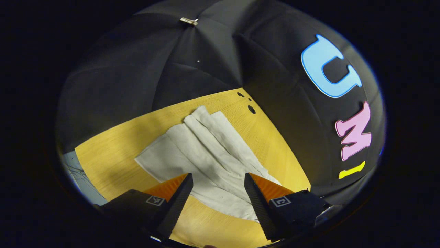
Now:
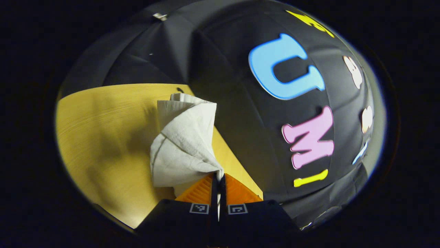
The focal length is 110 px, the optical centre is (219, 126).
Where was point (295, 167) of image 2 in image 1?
[343, 159]
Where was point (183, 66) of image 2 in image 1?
[235, 70]
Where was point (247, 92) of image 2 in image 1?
[305, 92]
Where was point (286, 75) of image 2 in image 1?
[334, 75]
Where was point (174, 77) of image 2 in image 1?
[228, 82]
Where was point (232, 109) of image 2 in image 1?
[293, 109]
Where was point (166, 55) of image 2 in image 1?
[215, 61]
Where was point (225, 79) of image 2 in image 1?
[283, 81]
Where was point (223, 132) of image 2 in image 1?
[284, 132]
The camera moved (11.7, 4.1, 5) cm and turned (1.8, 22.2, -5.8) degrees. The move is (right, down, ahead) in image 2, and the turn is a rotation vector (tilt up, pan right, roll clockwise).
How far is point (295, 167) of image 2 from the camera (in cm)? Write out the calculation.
Match in image 1: (343, 159)
Lens distortion: too large to triangulate
Estimated depth ≈ 50.7 cm
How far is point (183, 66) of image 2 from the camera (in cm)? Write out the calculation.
Match in image 1: (235, 70)
Lens distortion: too large to triangulate
Estimated depth ≈ 53.1 cm
